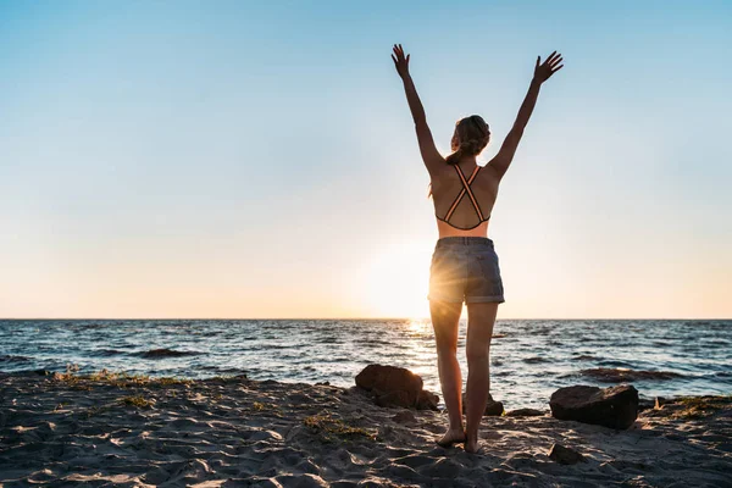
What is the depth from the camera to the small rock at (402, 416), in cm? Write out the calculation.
Opposite edges: (391, 418), (414, 416)
Actual span across the view ≈ 30.8 cm
Apparent span = √((414 - 391)² + (418 - 416)²) = 23 px
Focal length ≈ 470 px
Distance from the camera = focal length · actual span / apparent span = 470 · 30.8 / 23 = 629.4 cm
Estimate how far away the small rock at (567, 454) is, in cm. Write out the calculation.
Opposite edges: (550, 449), (585, 460)
Actual span across the view ≈ 33.5 cm
Apparent span = √((585 - 550)² + (460 - 449)²) = 37 px
Distance from the camera = focal length · actual span / apparent span = 470 · 33.5 / 37 = 425.5 cm
